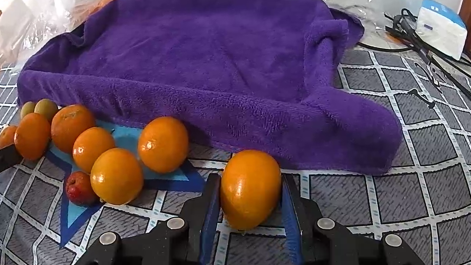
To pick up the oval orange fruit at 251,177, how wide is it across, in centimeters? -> 2.8 centimeters.
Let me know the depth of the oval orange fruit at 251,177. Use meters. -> 0.102 meters.
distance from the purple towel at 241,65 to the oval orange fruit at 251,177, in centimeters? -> 12.2 centimeters.
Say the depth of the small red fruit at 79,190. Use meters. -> 0.108 meters.
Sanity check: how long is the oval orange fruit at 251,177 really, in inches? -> 1.6 inches.
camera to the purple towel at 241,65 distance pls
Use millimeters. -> 198 millimeters.
